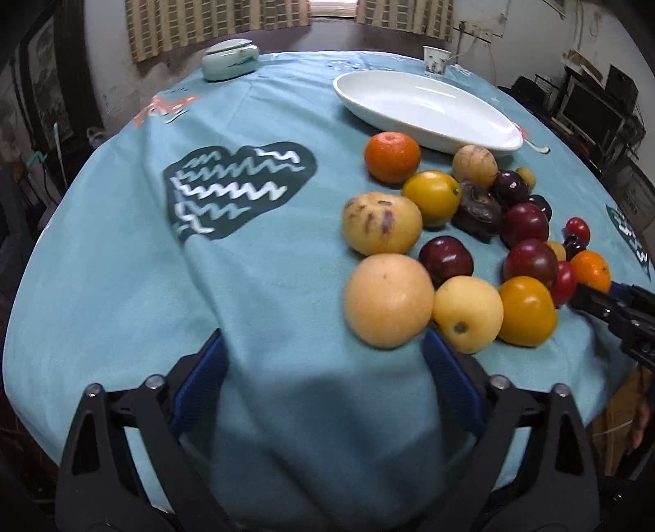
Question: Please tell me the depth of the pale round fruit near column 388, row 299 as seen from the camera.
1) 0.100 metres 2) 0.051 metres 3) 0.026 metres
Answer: 1

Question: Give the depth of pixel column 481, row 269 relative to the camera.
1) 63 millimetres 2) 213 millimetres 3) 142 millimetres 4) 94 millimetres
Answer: 3

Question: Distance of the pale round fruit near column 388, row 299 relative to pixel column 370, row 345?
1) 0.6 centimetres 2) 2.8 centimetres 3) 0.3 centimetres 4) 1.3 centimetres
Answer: 2

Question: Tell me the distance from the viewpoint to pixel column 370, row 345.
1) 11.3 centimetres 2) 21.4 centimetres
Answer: 1

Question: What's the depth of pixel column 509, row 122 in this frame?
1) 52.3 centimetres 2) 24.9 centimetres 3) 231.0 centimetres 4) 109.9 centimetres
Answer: 2

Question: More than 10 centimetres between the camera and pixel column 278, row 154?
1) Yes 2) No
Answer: 1

